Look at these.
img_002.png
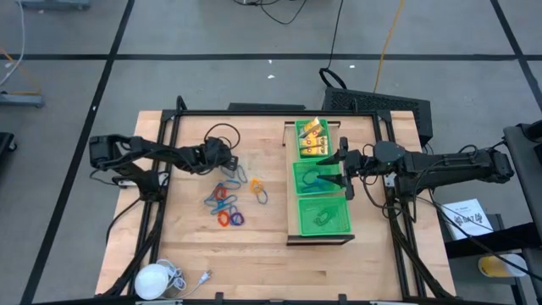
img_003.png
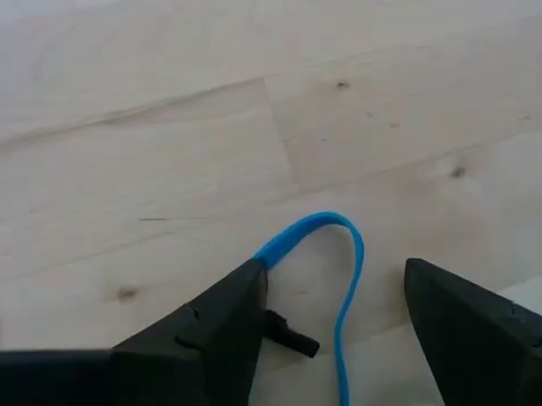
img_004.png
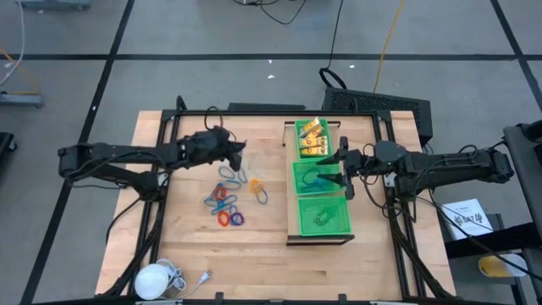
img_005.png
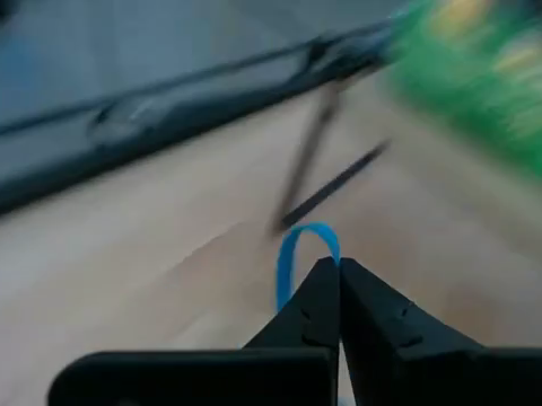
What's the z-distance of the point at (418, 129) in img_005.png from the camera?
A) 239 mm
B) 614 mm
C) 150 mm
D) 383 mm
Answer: A
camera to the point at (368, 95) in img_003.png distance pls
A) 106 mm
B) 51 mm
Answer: A
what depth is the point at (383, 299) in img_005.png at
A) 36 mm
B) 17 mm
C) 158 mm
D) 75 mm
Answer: D
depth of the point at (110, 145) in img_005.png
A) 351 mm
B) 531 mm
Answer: A
